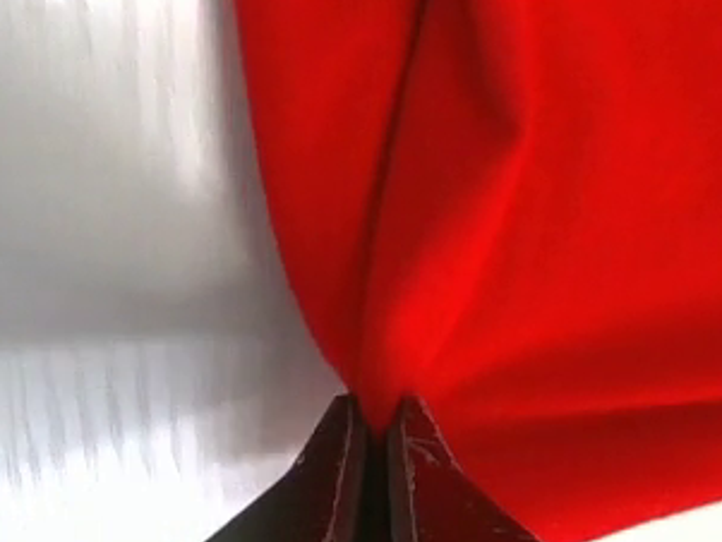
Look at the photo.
From where this photo was taken, how far away is the surface at [15, 37]? Roughly is fine. Answer in a sentence. Along the camera's viewing axis, the surface at [15, 37] is 4in out.
What's the distance to the surface at [68, 312] from the camera position? Roughly is fine. Answer in a sentence. The surface at [68, 312] sits 5in from the camera.
Report the depth value at the surface at [598, 459]. Roughly is fine. Answer in a sentence. The distance between the lens and the surface at [598, 459] is 7in.
How far is the surface at [58, 226] from me, looking through this camera? Roughly is fine. Answer in a sentence. Measured from the camera, the surface at [58, 226] is 5in away.
Guess how far the surface at [27, 293] is from the lens. Roughly is fine. Answer in a sentence. The surface at [27, 293] lies at roughly 5in from the camera.
how far away is the surface at [382, 253] from the camera in this shot
Roughly is fine. Answer in a sentence. The depth of the surface at [382, 253] is 6in.
Is the surface at [490, 34] less than 4in away from where the picture was taken? Nope.
